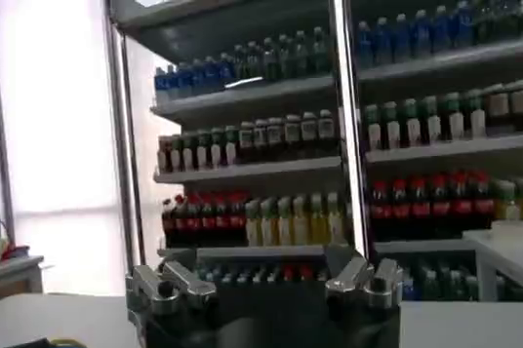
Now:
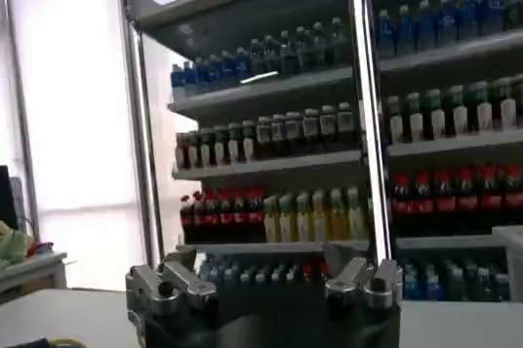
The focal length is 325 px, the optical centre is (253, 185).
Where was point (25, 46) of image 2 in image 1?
[3, 44]
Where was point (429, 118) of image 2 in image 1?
[405, 126]
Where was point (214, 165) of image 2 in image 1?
[196, 169]
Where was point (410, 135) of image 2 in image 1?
[387, 143]
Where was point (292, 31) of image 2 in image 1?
[275, 39]
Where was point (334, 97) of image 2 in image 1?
[315, 104]
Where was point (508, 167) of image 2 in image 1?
[479, 174]
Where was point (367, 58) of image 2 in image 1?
[347, 67]
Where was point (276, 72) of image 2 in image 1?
[260, 78]
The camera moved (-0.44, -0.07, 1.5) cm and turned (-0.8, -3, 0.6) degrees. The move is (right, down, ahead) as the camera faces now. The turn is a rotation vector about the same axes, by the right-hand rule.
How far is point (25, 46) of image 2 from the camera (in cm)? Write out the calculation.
Same point in image 1: (3, 44)
Lens distortion: small
With the camera's turn undone = (3, 44) rotated by (0.8, 3, -0.6) degrees = (26, 46)
Parallax in x = 26 - 25 = 1 px, too small to triangulate
Depth by eye ≈ 279.4 cm
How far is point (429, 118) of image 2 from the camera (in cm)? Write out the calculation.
Same point in image 1: (405, 126)
Lens distortion: small
With the camera's turn undone = (405, 126) rotated by (0.8, 3, -0.6) degrees = (426, 118)
Parallax in x = 426 - 429 = -3 px, too small to triangulate
Depth by eye ≈ 122.8 cm
